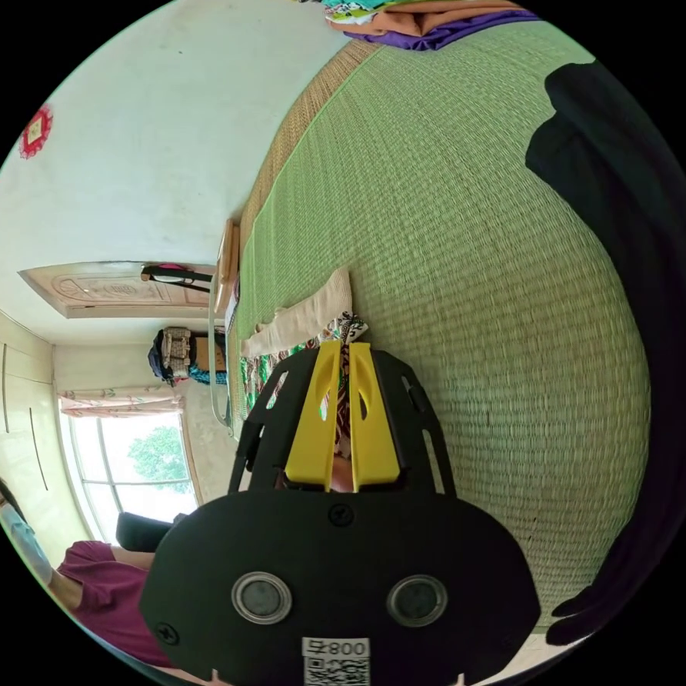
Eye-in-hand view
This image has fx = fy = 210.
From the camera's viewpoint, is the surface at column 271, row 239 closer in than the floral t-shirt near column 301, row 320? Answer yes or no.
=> No.
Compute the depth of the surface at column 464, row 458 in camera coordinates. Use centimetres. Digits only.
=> 12.9
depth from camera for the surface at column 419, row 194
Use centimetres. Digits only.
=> 16.3
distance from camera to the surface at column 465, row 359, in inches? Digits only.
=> 5.4
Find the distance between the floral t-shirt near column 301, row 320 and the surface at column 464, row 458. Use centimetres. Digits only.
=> 26.1
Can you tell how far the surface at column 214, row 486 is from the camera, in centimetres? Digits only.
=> 250.8
